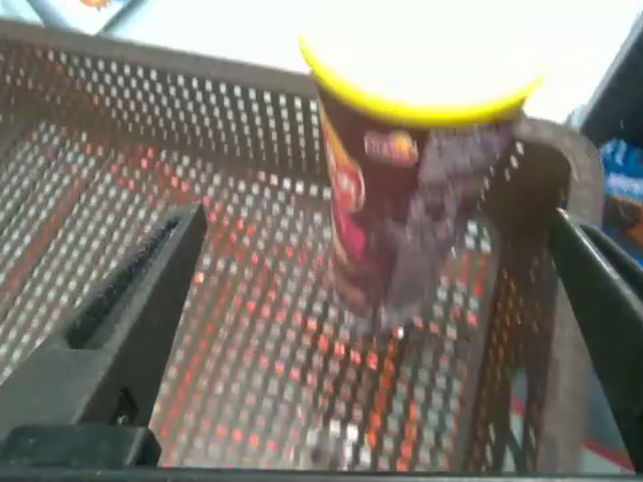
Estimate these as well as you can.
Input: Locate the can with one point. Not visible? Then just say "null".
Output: column 402, row 188
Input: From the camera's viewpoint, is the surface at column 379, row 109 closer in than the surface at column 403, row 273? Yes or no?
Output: yes
